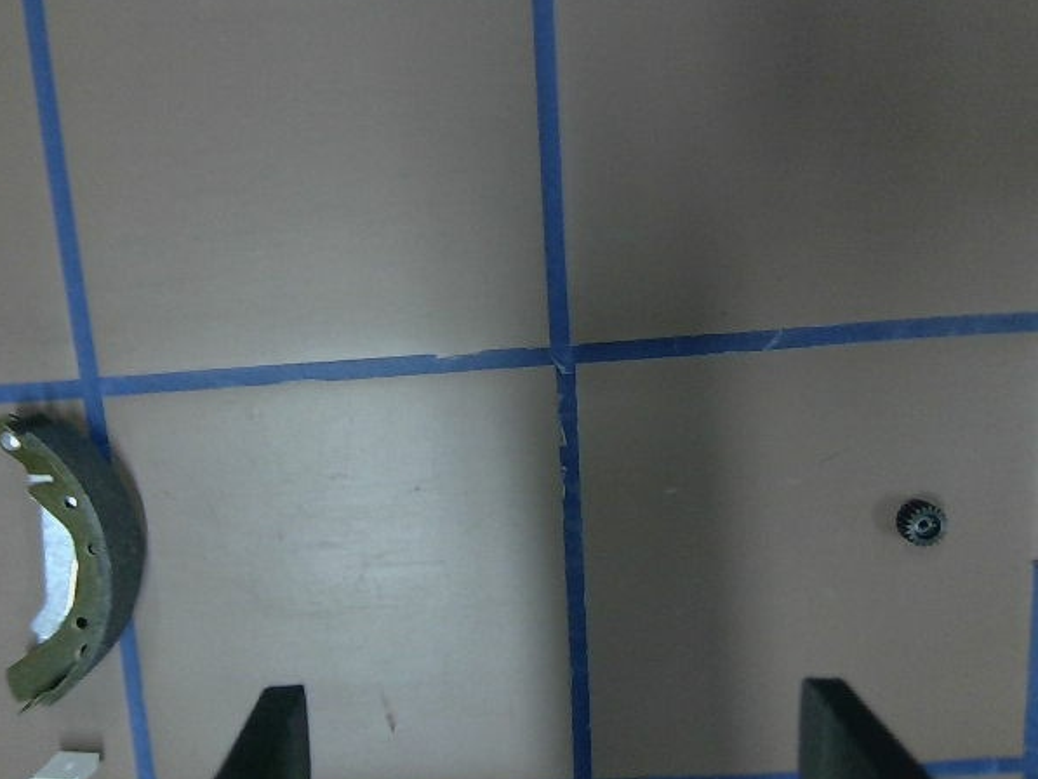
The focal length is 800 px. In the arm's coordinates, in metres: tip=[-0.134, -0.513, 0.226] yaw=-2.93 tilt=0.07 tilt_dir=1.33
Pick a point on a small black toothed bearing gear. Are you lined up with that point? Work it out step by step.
Small black toothed bearing gear: pixel (920, 520)
Going straight down, the gripper lands at: (527, 446)
Gap right in the image ≈ 0.190 m
Gap up in the image ≈ -0.037 m
Image right, in the arm's axes = (cos(yaw), sin(yaw)) = (cos(-2.93), sin(-2.93)) = (-0.978, -0.210)
Image up, in the arm's axes = (-sin(yaw), cos(yaw)) = (0.210, -0.978)
Move = gap right × image right + gap up × image up = 0.190 × (-0.978, -0.210) + (-0.037) × (0.210, -0.978) = (-0.194, -0.004) m
Goal = tip + move = (-0.134, -0.513) + (-0.194, -0.004) = (-0.328, -0.517) m
Length of the move = √((-0.194)² + (-0.004)²) = 0.194 m
Lined up (within 0.02 m)? 0.194 ≥ 0.02, so no
